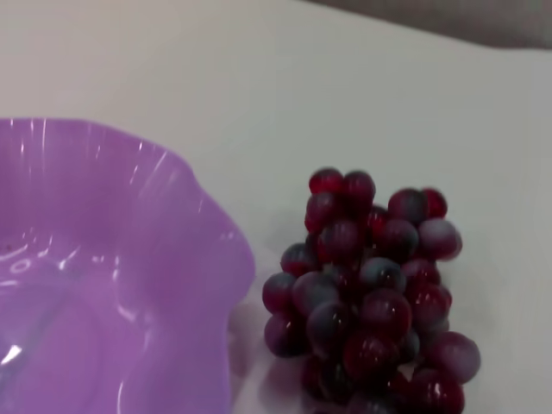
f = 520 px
When you look at this picture and think about how far things are from the camera, which would you say is nearer, point (456, 87) or point (45, 355)? Tell me briefly. -> Depth-wise, of point (456, 87) and point (45, 355), the nearer is point (45, 355).
Check whether point (311, 102) lies at a greater depth than point (89, 338). Write 1 for yes and 0 for no. -> 1
Distance from camera to point (216, 194): does it exceed 0.21 metres? Write 1 for yes and 0 for no. -> 1
Of point (216, 197) and point (182, 14), which has the smaller depth? Tell me briefly. -> Looking at point (216, 197) and point (182, 14), what sits nearer the lens is point (216, 197).
Measure the straight-line distance from point (45, 355) to point (456, 87). Tell me briefly. -> Point (45, 355) and point (456, 87) are 0.349 metres apart.
